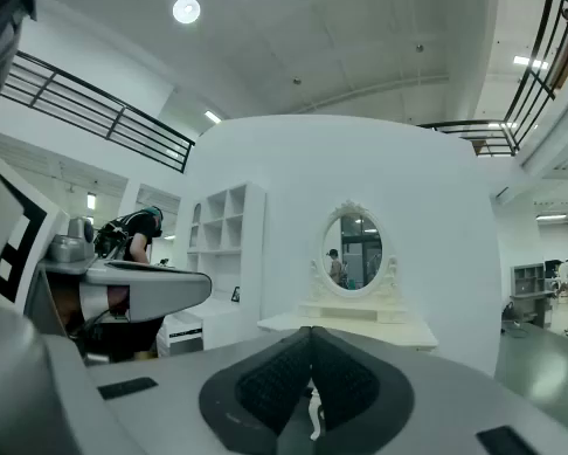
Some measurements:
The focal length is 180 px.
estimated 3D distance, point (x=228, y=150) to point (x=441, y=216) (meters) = 2.65
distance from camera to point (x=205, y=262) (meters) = 1.83
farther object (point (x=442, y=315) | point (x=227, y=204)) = point (x=227, y=204)
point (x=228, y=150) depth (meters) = 2.48
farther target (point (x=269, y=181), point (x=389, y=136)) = point (x=269, y=181)
